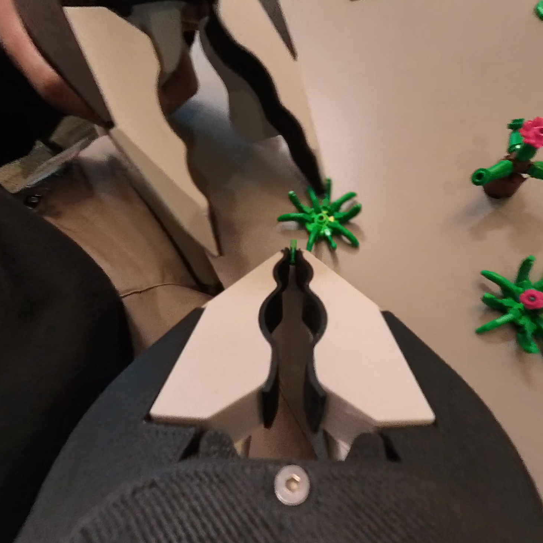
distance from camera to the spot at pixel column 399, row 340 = 80 mm.
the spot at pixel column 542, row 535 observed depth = 43 mm.
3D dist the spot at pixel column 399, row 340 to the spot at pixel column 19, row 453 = 143 mm.
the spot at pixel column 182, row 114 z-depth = 223 mm.
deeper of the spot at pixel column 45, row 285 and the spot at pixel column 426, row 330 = The spot at pixel column 45, row 285.
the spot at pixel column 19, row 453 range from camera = 118 mm.
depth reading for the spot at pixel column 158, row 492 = 50 mm.
